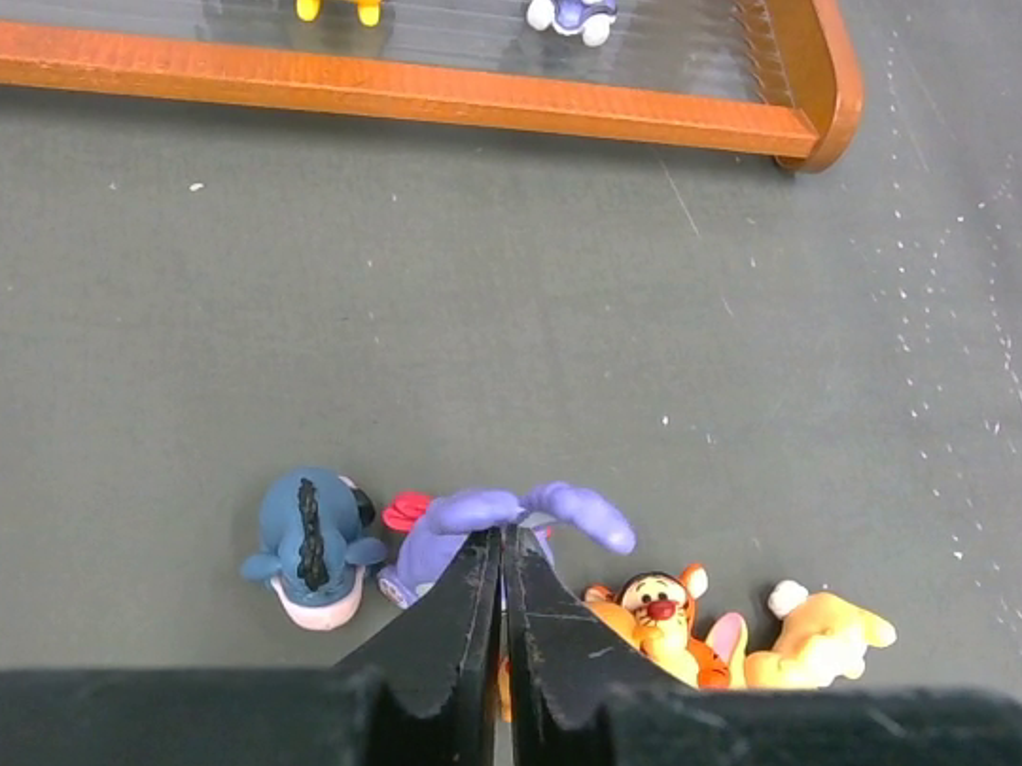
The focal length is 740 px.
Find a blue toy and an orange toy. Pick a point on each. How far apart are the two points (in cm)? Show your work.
Blue toy: pixel (317, 555), depth ≈ 16.4 cm
Orange toy: pixel (824, 640), depth ≈ 20.7 cm
Difference in the image plane ≈ 13.5 cm
Depth difference = 20.7 − 16.4 = 4.3 cm
Straight-line distance = √(difference in the image plane² + depth difference²) = √(13.5² + 4.3²) = 14.2 cm
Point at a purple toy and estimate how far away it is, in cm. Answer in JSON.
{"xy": [438, 526], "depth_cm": 16.0}
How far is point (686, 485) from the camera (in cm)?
23.5
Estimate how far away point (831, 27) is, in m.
0.27
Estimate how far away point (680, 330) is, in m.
0.25
